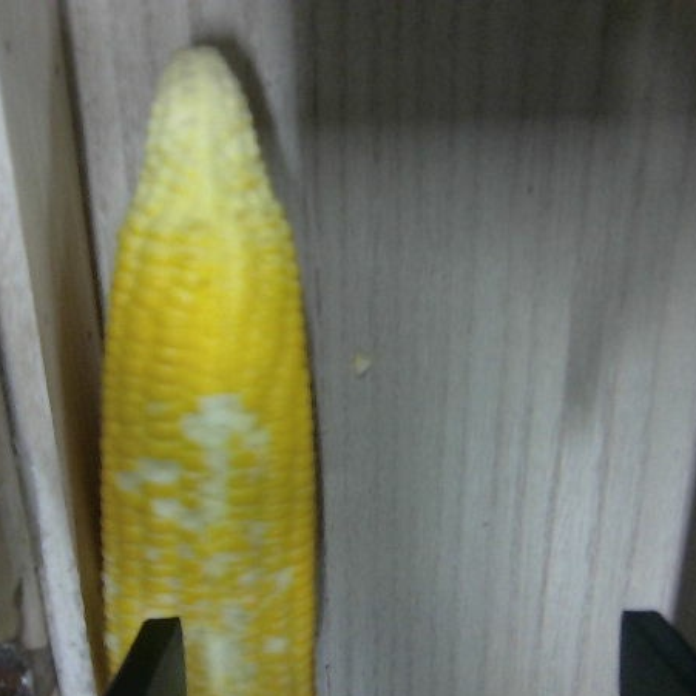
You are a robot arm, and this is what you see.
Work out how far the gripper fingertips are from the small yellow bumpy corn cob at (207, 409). Distance is 7.3 centimetres.
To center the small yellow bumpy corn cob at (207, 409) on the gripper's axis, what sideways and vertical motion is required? It's 4.8 centimetres to the left and 4.4 centimetres up.
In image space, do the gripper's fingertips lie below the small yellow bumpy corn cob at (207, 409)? Yes.
